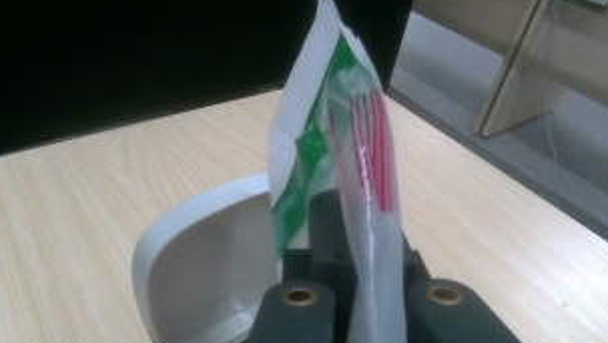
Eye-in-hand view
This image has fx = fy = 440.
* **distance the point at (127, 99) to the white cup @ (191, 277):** 58 cm
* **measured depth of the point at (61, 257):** 34 cm
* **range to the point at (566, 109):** 207 cm
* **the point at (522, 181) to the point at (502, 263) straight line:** 137 cm
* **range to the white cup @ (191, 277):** 16 cm
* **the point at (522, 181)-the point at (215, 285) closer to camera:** the point at (215, 285)
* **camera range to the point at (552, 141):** 183 cm
